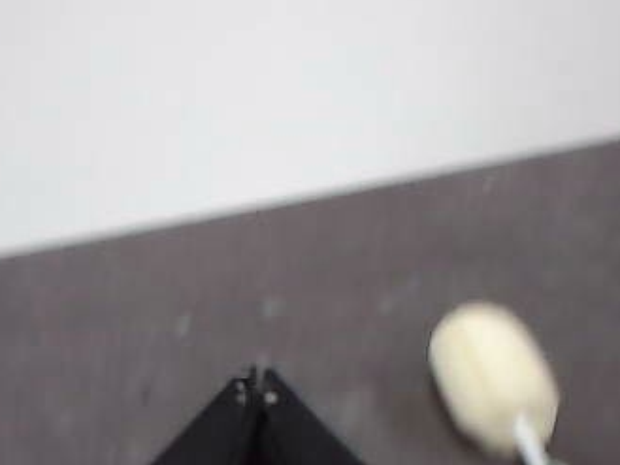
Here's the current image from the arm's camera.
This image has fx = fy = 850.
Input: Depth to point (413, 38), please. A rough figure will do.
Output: 0.72 m.
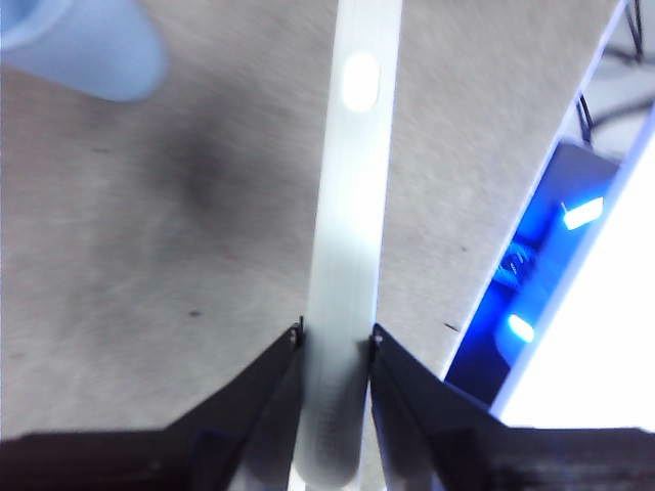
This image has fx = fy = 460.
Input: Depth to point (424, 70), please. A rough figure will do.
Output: 0.28 m.
